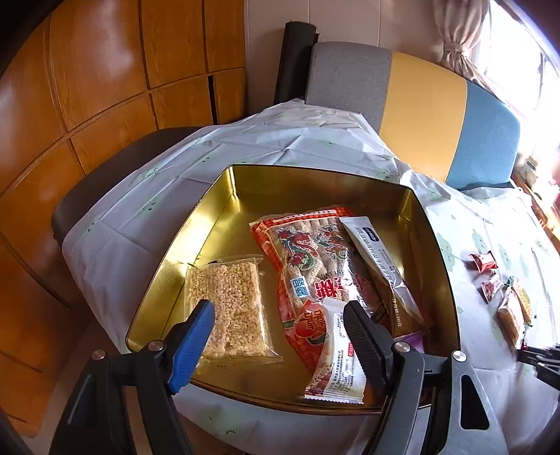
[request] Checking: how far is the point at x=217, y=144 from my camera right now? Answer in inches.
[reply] around 18.5 in
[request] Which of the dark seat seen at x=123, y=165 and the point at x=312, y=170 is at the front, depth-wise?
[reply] the point at x=312, y=170
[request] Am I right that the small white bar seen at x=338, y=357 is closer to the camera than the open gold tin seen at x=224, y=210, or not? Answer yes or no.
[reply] yes
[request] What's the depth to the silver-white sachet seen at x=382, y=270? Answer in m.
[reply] around 0.200 m
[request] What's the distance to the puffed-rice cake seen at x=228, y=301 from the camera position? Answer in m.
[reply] around 0.189 m
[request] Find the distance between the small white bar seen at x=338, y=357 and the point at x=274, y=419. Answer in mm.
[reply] around 79 mm
